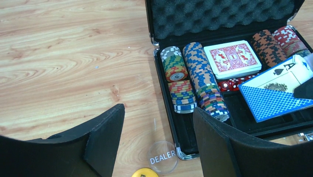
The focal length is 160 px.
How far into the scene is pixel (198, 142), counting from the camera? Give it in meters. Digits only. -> 0.128
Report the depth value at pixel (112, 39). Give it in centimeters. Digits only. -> 37.2
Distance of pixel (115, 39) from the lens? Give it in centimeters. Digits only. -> 37.1
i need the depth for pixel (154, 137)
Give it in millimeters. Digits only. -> 272
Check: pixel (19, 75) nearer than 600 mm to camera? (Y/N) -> Y
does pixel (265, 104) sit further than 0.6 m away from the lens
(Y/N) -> N
